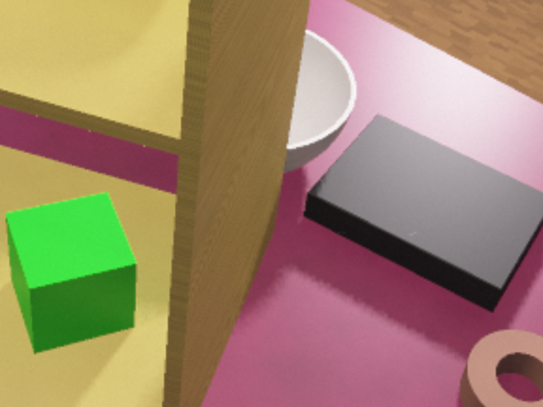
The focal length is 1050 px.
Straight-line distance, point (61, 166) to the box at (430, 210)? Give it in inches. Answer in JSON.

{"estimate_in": 8.9}

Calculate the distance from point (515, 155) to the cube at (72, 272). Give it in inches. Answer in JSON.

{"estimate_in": 13.1}

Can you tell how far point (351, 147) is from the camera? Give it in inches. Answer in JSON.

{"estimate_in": 26.6}

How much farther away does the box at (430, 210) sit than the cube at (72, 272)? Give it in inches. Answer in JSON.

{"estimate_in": 4.3}

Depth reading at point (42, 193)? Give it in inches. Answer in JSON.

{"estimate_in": 25.2}

